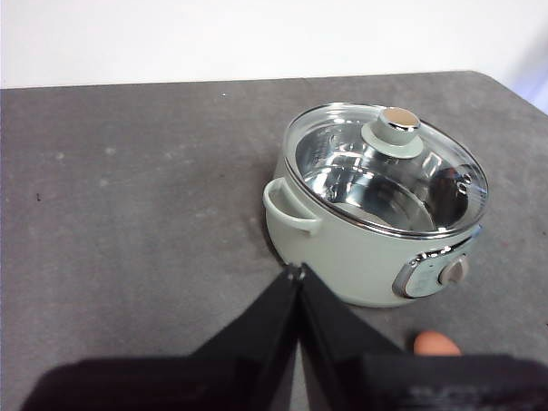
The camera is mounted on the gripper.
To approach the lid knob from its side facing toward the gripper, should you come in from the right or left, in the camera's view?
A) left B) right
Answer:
A
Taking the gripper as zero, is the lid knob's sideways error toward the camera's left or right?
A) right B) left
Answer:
A
